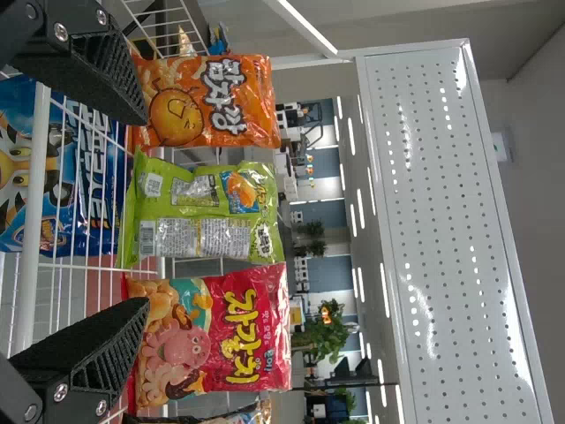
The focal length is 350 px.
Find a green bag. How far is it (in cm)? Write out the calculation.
Pixel: (210, 211)
Endpoints: (124, 210), (277, 204)
Size in the image = √((277 - 124)² + (210 - 204)²) = 153 px
Actual size ≈ 20.9 cm
Distance from the camera = focal length · actual size / size in the image = 350 · 20.9 / 153 = 47.8 cm
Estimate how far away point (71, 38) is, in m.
0.103
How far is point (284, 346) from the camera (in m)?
0.476
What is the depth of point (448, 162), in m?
0.512
